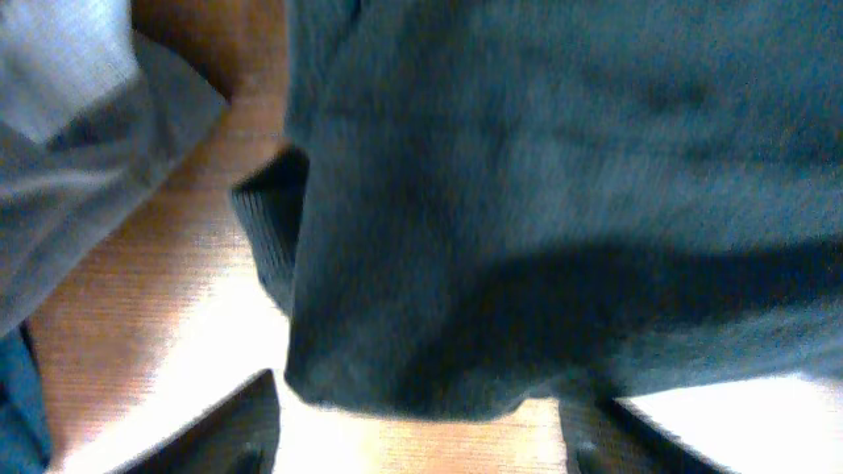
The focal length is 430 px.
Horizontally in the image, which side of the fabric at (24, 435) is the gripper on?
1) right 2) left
1)
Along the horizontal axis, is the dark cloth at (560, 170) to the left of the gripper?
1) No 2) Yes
1)
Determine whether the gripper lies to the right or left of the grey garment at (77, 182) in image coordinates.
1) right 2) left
1)
